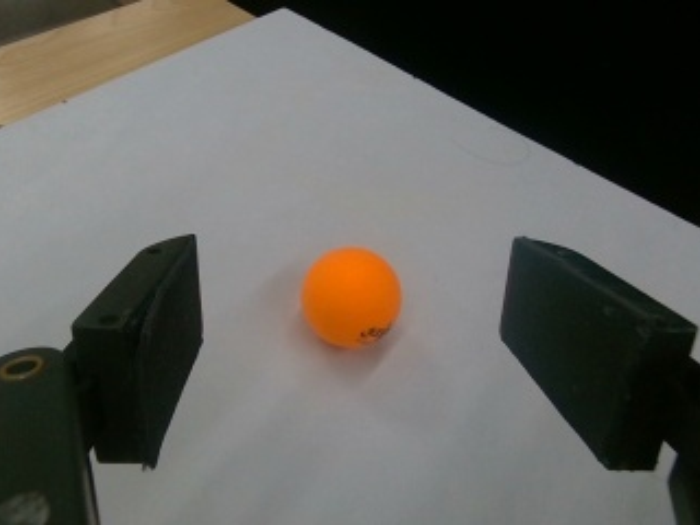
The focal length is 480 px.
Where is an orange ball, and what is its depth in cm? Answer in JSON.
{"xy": [351, 298], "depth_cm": 17.8}
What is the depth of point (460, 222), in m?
0.257
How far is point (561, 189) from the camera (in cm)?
28.7
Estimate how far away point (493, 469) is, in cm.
17.9
